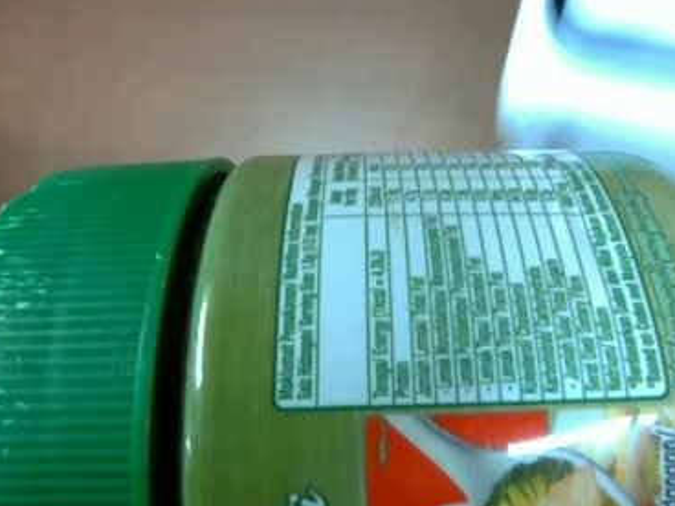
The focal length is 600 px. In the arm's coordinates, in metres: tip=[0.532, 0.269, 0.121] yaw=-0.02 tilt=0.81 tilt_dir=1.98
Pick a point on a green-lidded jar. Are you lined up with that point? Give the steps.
Green-lidded jar: pixel (400, 343)
Where the gripper would land if lowered straight down: (383, 424)
Gap right in the image ~ 0.016 m
Gap up in the image ~ 0.010 m
Image right, in the arm's axes = (cos(yaw), sin(yaw)) = (cos(-0.02), sin(-0.02)) = (1.000, -0.020)
Image up, in the arm's axes = (-sin(yaw), cos(yaw)) = (0.020, 1.000)
Move = gap right * image right + gap up * image up = 0.016 * (1.000, -0.020) + 0.010 * (0.020, 1.000) = (0.016, 0.010) m
Goal = tip + move = (0.532, 0.269) + (0.016, 0.010) = (0.548, 0.279) m
Length of the move = sqrt(0.016**2 + 0.010**2) = 0.019 m
Lined up (within 0.02 m)? 0.019 < 0.02, so yes
